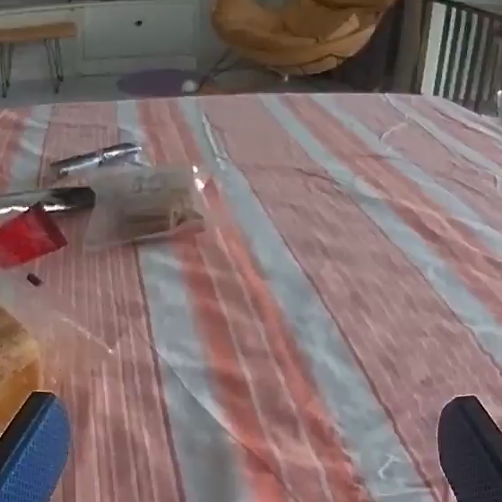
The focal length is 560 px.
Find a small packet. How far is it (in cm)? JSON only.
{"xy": [138, 203], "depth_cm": 45.3}
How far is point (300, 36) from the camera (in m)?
2.27
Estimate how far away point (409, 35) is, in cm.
262.5
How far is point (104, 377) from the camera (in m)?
0.31
